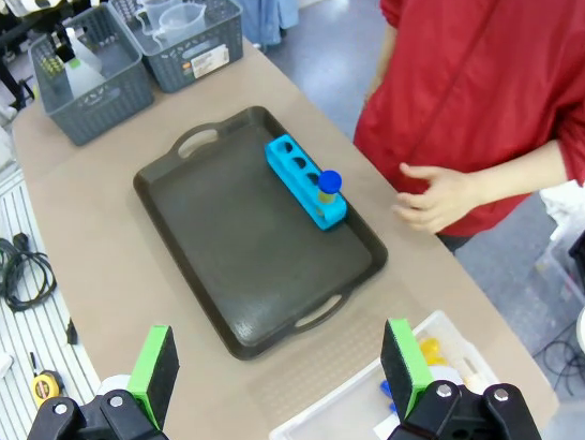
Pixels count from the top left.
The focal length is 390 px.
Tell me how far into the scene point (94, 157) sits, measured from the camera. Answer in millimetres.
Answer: 721mm
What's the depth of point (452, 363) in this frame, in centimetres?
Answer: 52.0cm
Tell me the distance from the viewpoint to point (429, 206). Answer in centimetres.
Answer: 54.1cm
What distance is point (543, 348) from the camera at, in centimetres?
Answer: 138.1cm
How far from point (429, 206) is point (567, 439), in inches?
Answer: 60.1in
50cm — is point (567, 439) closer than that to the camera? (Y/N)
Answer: N
